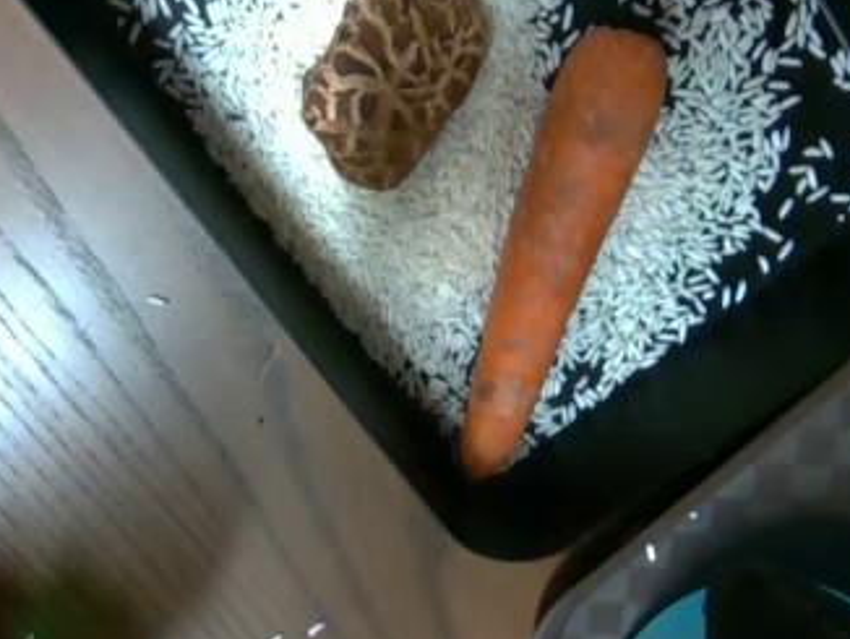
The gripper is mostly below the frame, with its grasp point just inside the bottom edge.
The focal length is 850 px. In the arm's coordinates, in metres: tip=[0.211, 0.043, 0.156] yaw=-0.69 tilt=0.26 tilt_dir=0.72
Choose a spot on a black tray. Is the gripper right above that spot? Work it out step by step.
Black tray: at (608, 473)
Going straight down, the gripper lands at: (286, 315)
Offset right in the image ≈ 0.100 m
Offset up in the image ≈ -0.049 m
Image right, in the arm's axes = (cos(yaw), sin(yaw)) = (cos(-0.69), sin(-0.69)) = (0.771, -0.637)
Image up, in the arm's axes = (-sin(yaw), cos(yaw)) = (0.637, 0.771)
Move = offset right × image right + offset up × image up = 0.100 × (0.771, -0.637) + (-0.049) × (0.637, 0.771) = (0.046, -0.101) m
Target = tip + move = (0.211, 0.043) + (0.046, -0.101) = (0.257, -0.058) m
Length of the move = √(0.046² + (-0.101)²) = 0.111 m
Lined up (within 0.02 m)? 0.111 ≥ 0.02, so no
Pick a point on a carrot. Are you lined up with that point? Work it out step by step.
Carrot: at (608, 87)
Going straight down, the gripper lands at: (286, 315)
Offset right in the image ≈ 0.084 m
Offset up in the image ≈ 0.065 m
Image right, in the arm's axes = (cos(yaw), sin(yaw)) = (cos(-0.69), sin(-0.69)) = (0.771, -0.637)
Image up, in the arm's axes = (-sin(yaw), cos(yaw)) = (0.637, 0.771)
Move = offset right × image right + offset up × image up = 0.084 × (0.771, -0.637) + 0.065 × (0.637, 0.771) = (0.106, -0.003) m
Target = tip + move = (0.211, 0.043) + (0.106, -0.003) = (0.317, 0.040) m
Length of the move = √(0.106² + (-0.003)²) = 0.106 m
Lined up (within 0.02 m)? 0.106 ≥ 0.02, so no
